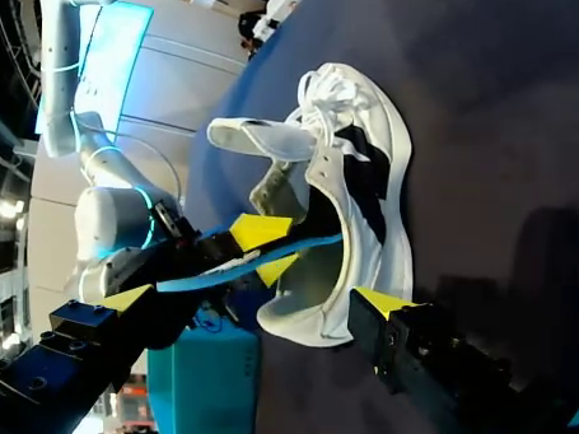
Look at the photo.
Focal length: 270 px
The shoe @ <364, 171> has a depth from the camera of 20.0cm.
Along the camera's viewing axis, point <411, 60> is 22.8cm out.
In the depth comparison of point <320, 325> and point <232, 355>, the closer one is point <320, 325>.
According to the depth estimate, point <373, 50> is 27.4cm from the camera.
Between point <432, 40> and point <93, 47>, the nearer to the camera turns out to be point <432, 40>.
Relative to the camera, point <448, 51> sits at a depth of 19.0cm.
